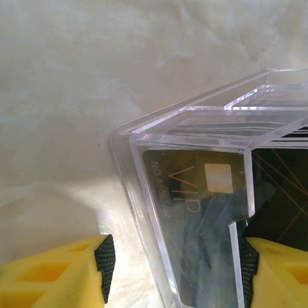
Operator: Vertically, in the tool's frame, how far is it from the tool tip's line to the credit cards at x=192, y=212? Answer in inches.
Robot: Up 0.7 in
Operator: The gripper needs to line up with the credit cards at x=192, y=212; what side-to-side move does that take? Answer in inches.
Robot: Right 0.2 in
